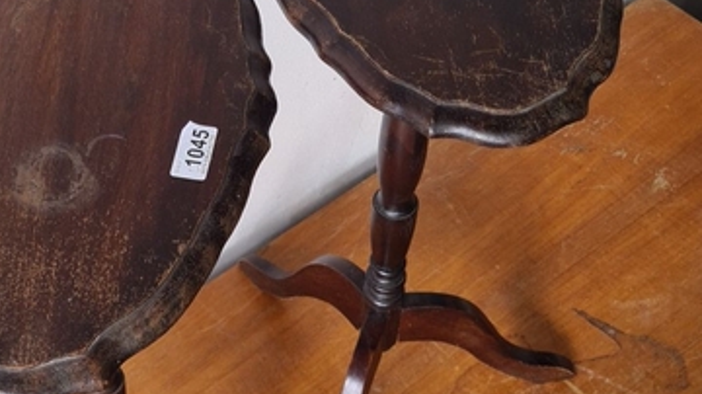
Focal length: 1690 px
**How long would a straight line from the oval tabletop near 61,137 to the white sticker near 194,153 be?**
Best guess: 0.082m.

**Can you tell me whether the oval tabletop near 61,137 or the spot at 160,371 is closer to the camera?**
The nearer one is the oval tabletop near 61,137.

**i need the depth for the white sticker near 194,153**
Estimated at 1.028m.

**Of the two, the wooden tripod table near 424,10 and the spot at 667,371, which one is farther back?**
My answer is the spot at 667,371.

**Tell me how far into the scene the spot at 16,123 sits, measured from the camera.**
I'd say 1.041m.

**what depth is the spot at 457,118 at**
That's 1.038m.

